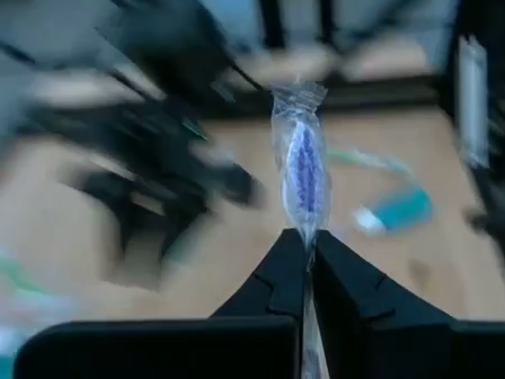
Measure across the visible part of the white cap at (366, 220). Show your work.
True size ≈ 3.7 cm
Opposite edges: (356, 210), (378, 233)
Size in pixels = √((378 − 356)² + (233 − 210)²) = 32 px
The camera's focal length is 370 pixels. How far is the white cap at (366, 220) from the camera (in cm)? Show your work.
Distance = focal length × true size / size in pixels = 370 × 3.7 / 32 = 42.8 cm
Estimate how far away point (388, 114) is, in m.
0.539
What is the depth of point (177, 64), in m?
0.283
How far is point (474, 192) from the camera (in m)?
0.436
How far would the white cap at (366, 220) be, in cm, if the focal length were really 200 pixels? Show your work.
Distance = focal length × true size / size in pixels = 200 × 3.7 / 32 = 23.1 cm
